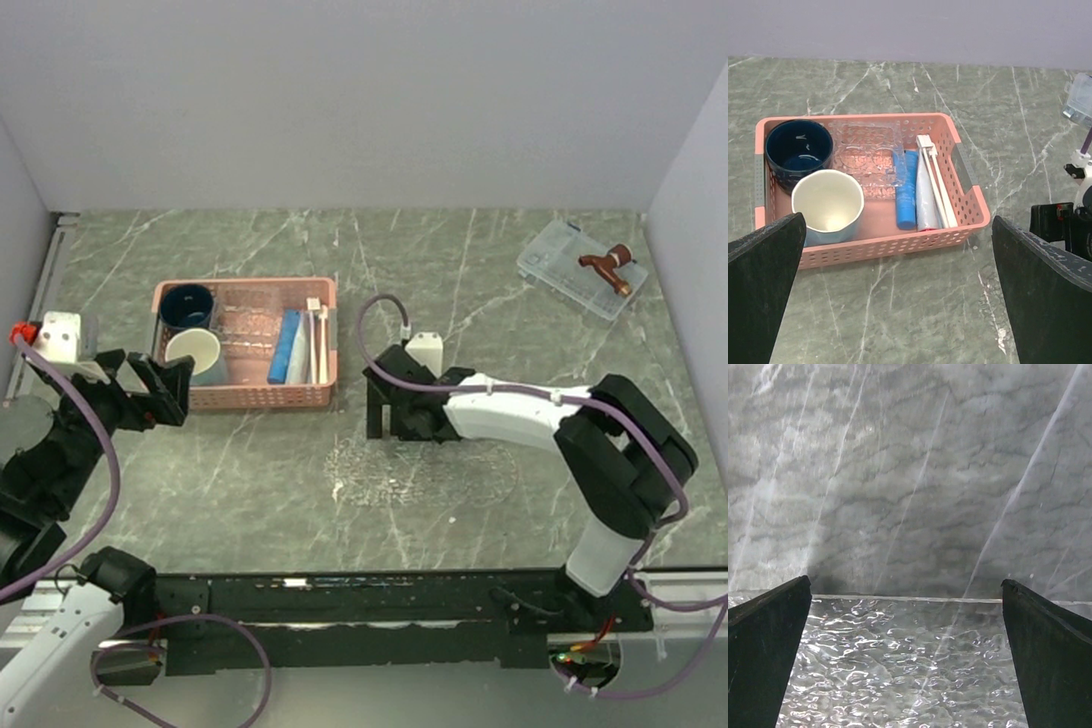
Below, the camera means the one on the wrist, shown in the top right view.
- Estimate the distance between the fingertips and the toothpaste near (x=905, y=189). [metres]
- ~0.360 metres
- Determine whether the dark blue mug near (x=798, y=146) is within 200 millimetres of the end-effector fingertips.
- Nope
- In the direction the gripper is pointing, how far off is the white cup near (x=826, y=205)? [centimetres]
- ~15.2 centimetres
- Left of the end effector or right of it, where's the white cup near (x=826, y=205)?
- Left
